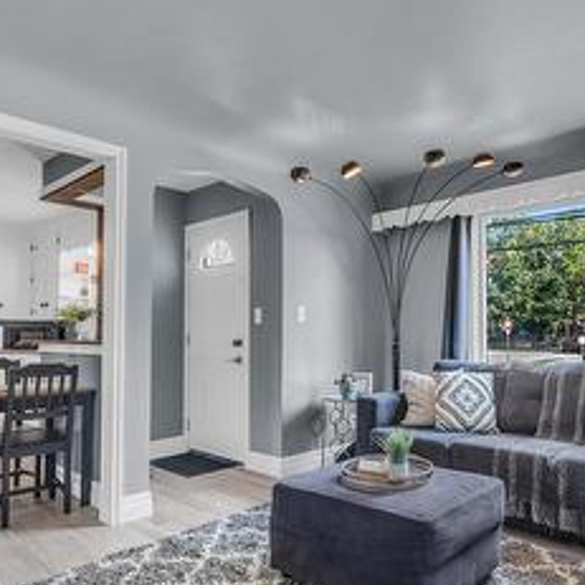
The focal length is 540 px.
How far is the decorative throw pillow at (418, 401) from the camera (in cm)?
352.5
